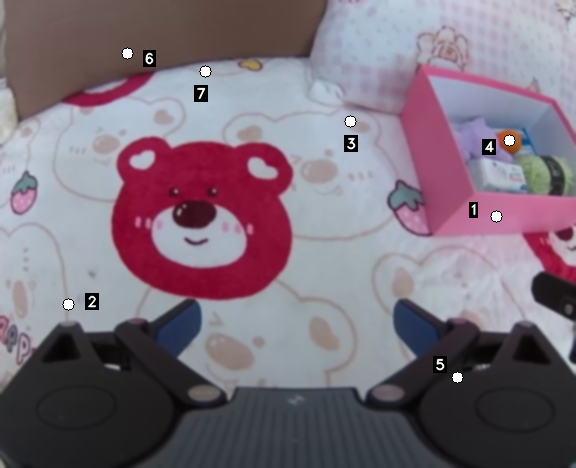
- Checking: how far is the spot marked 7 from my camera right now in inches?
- 18.1 inches
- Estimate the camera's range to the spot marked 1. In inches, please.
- 12.4 inches
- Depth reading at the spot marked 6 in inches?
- 16.0 inches
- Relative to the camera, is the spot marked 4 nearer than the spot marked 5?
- nope
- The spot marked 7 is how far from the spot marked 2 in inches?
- 16.1 inches
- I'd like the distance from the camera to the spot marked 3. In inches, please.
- 17.1 inches
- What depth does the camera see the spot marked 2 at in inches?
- 12.0 inches
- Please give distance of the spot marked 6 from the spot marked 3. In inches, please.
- 15.1 inches
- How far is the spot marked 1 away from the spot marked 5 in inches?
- 13.2 inches
